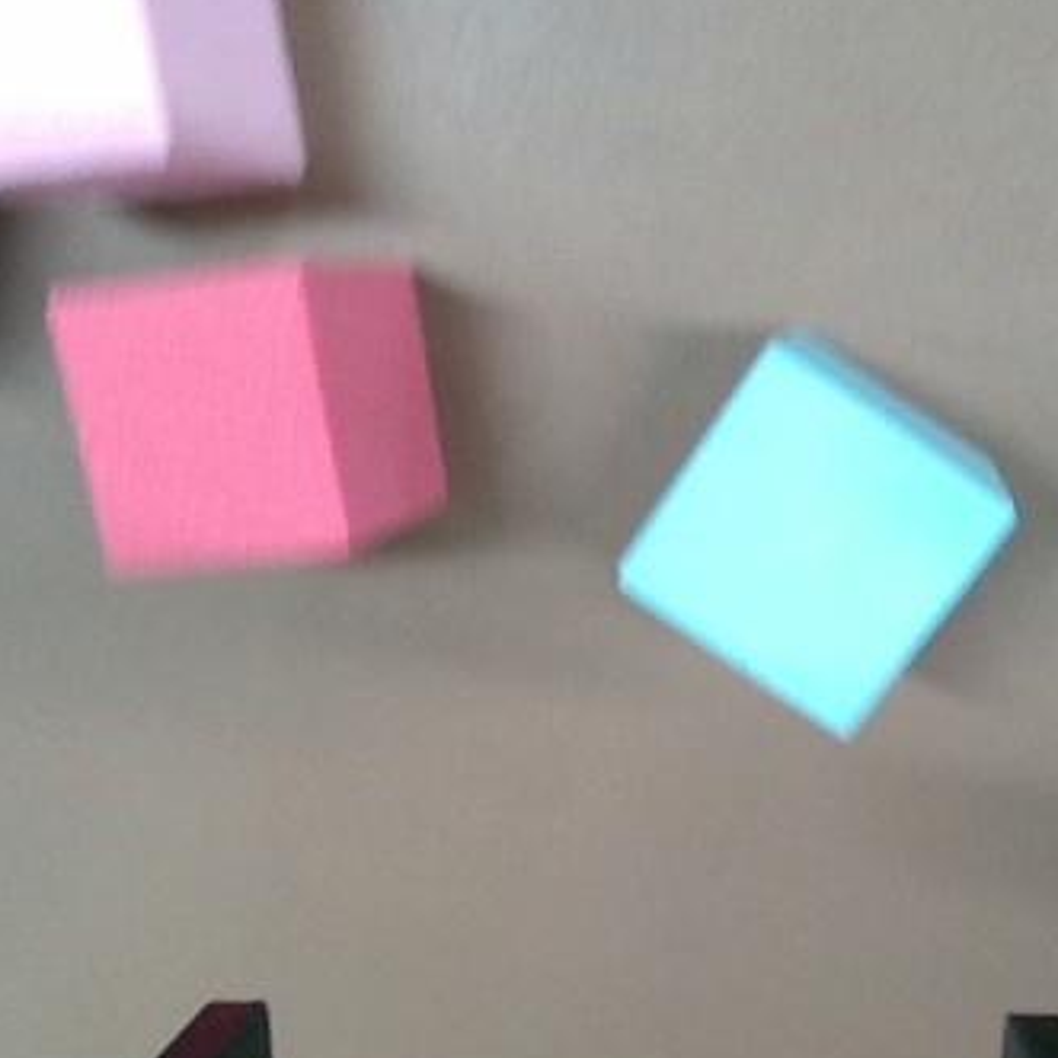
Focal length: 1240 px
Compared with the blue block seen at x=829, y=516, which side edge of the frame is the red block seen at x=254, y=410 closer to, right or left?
left
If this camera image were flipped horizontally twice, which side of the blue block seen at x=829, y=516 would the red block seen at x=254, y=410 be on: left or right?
left
